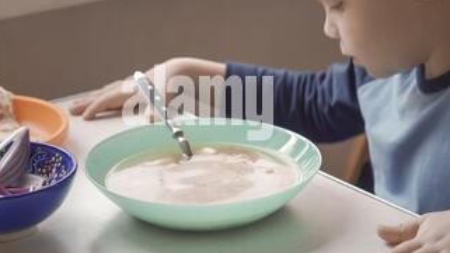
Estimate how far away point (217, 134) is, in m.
0.922
